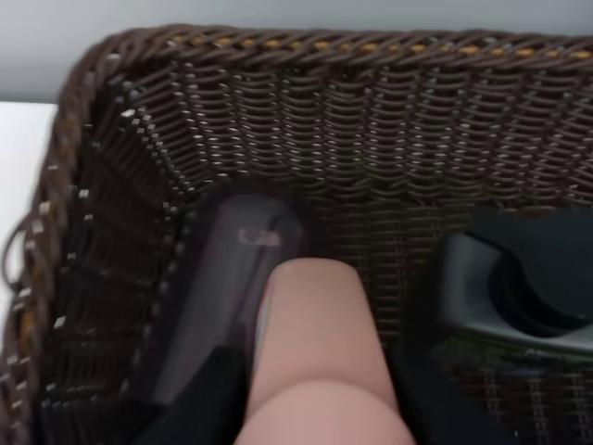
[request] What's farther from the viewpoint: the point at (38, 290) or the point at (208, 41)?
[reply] The point at (208, 41).
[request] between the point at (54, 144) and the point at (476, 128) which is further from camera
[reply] The point at (476, 128).
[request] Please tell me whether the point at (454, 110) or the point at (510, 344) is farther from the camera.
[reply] The point at (454, 110).
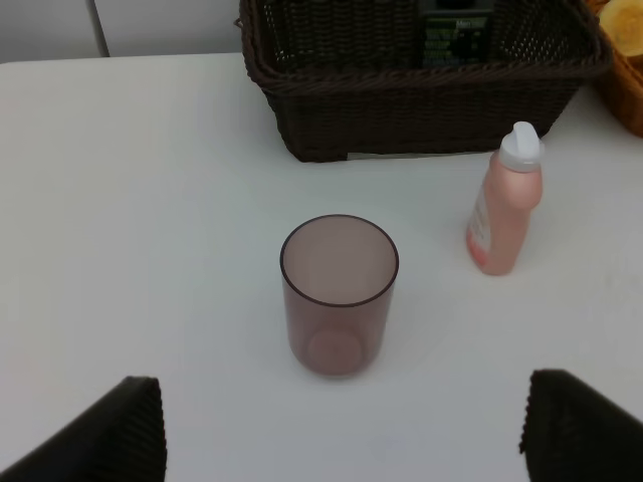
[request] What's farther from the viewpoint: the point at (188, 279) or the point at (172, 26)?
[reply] The point at (172, 26).
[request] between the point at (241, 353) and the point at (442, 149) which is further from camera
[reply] The point at (442, 149).
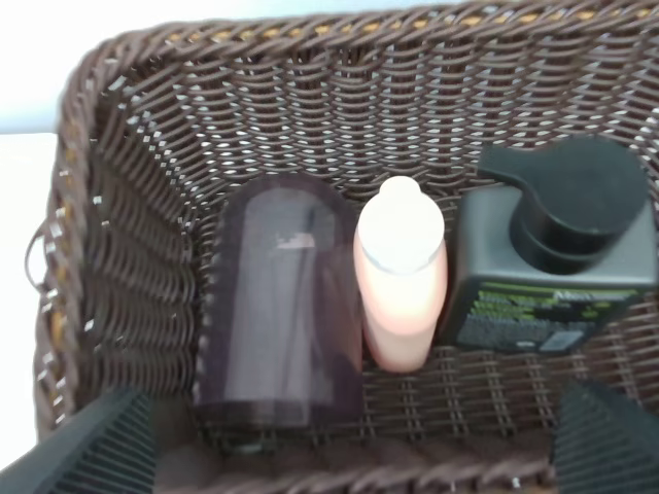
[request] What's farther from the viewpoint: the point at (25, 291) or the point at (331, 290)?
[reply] The point at (25, 291).
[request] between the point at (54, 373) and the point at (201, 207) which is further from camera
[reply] The point at (201, 207).
